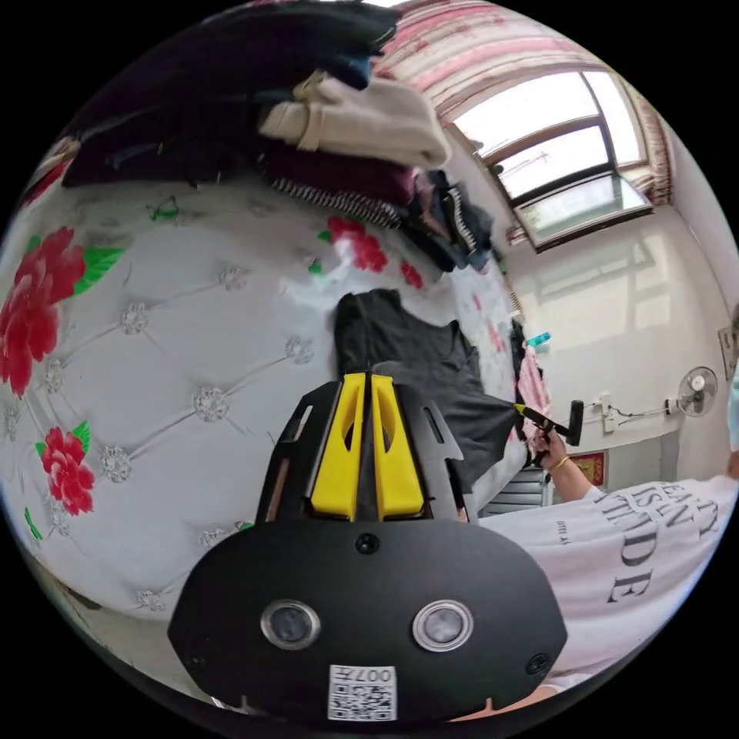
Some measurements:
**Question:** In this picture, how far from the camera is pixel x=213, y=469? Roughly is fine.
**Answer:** ~0.19 meters

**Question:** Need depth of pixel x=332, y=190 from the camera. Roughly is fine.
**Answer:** ~0.35 meters

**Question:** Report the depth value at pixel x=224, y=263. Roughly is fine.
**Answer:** ~0.24 meters

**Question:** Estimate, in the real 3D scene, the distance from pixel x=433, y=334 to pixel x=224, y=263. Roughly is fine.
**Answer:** ~0.49 meters

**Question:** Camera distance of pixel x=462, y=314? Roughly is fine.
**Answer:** ~0.77 meters

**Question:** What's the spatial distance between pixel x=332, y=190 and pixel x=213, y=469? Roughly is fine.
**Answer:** ~0.53 meters

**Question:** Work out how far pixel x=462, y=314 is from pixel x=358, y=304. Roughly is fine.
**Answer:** ~0.57 meters

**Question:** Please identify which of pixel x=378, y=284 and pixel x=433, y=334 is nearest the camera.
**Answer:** pixel x=378, y=284

